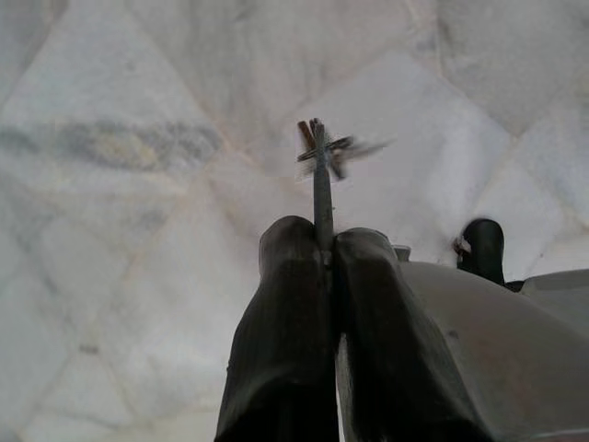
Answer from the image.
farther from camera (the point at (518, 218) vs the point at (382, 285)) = the point at (518, 218)
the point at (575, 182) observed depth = 64 cm
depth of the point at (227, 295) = 65 cm
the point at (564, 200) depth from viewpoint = 64 cm
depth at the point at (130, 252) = 65 cm
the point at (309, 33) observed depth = 61 cm
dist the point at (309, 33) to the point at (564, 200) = 51 cm
